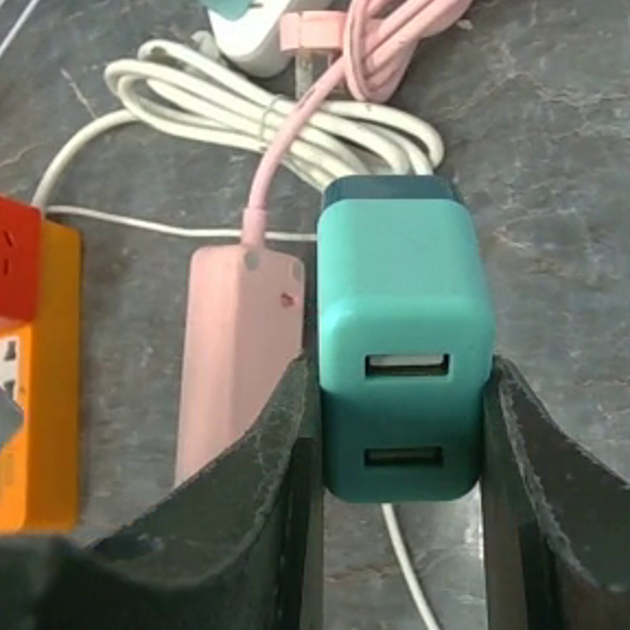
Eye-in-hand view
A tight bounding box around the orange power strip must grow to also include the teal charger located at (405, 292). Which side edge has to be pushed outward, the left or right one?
Right
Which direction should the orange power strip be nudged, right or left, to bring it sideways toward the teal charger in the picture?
Right
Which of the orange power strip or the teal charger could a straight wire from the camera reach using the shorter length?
The teal charger
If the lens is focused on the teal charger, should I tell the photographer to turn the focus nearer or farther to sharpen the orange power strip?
Farther
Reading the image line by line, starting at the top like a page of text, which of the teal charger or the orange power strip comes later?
The orange power strip
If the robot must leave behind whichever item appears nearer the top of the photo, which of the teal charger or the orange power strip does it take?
The orange power strip
